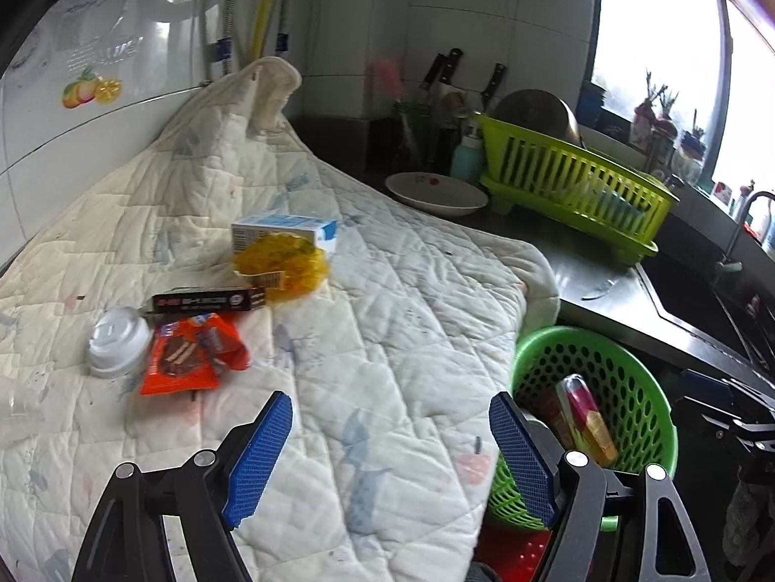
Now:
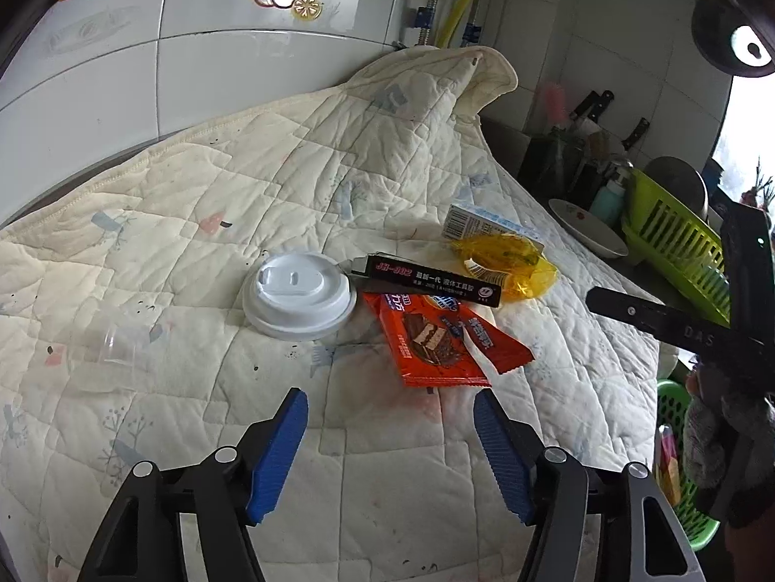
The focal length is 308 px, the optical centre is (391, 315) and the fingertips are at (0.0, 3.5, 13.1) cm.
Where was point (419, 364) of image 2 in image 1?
[160, 378]
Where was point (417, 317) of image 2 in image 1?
[179, 339]
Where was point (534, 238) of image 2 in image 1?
[312, 228]
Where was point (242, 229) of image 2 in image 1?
[92, 298]
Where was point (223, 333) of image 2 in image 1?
[77, 383]
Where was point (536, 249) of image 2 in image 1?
[307, 239]
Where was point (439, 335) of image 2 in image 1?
[190, 350]
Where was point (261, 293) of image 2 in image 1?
[91, 347]
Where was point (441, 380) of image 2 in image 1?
[170, 387]
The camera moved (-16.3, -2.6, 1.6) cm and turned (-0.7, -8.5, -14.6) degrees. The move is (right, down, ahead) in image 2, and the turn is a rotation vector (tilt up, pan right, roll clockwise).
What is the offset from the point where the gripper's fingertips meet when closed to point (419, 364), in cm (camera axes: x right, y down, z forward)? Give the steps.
Match in image 1: (160, 378)
Lens distortion: too large to triangulate
Depth ≈ 18.1 cm
Right of the camera = (x - centre x) · depth / focal length = (419 - 391) · 18.1 / 308 = 1.6 cm
Down from the camera = (y - centre y) · depth / focal length = (364 - 315) · 18.1 / 308 = 2.9 cm
Offset = (right, down, depth) - fingertips = (1.6, 2.9, 18.1) - (0.0, 3.5, 13.1) = (1.6, -0.6, 5.0) cm
Between the fingers? no
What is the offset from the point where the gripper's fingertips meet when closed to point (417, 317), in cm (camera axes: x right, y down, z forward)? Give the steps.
Match in image 1: (179, 339)
Lens distortion: too large to triangulate
Depth ≈ 21.9 cm
Right of the camera = (x - centre x) · depth / focal length = (417 - 391) · 21.9 / 308 = 1.8 cm
Down from the camera = (y - centre y) · depth / focal length = (317 - 315) · 21.9 / 308 = 0.1 cm
Offset = (right, down, depth) - fingertips = (1.8, 0.1, 21.9) - (0.0, 3.5, 13.1) = (1.8, -3.4, 8.8) cm
Between the fingers? no
